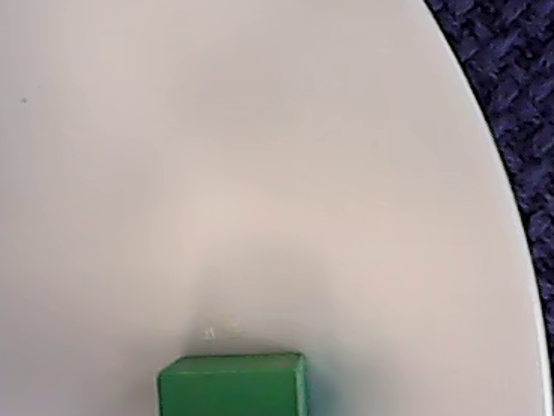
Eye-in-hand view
Input: what is distance of point (185, 255) to the camera
Give it in meters. Number only.
Output: 0.140
Input: What's the range from the camera to point (136, 68)? Give it in meters. Number only.
Output: 0.141
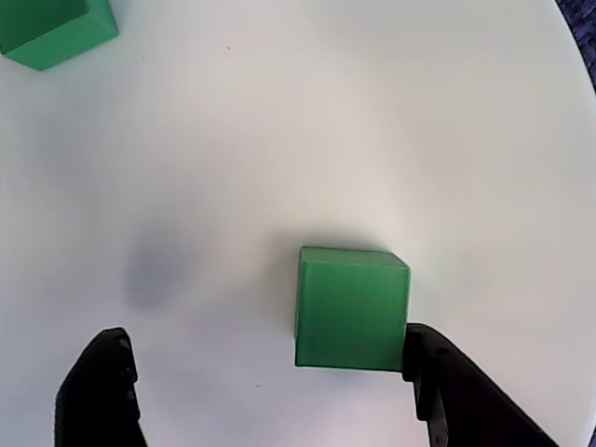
Input: what is distance of point (178, 320) to the camera
Give it in meters. Number only.
Output: 0.108
Input: What's the range from the camera to point (123, 121)? Give it in meters. Number only.
Output: 0.105
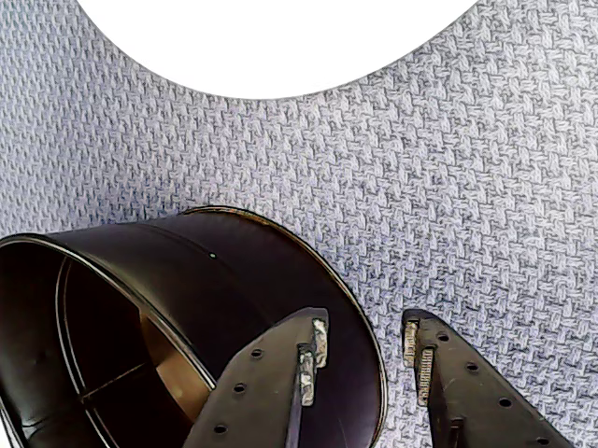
Input: what is distance of point (547, 279) to the camera
Give it in meters. Number only.
Output: 0.170
Input: What's the range from the camera to point (356, 117)? Give it in meters. Number only.
Output: 0.191
